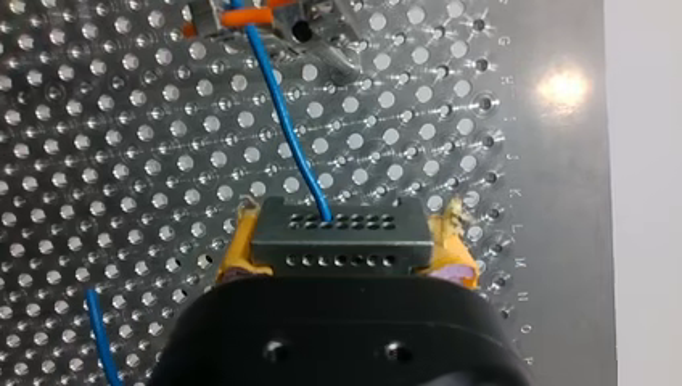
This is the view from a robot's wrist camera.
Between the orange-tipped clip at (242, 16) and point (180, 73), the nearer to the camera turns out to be the orange-tipped clip at (242, 16).
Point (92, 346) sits 31.2 cm from the camera.
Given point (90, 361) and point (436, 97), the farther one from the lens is point (90, 361).
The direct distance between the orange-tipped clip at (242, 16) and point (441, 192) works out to 18.5 cm.
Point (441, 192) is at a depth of 26.8 cm.
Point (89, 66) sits 27.6 cm from the camera.
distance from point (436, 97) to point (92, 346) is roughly 26.4 cm
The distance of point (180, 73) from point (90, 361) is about 19.4 cm.
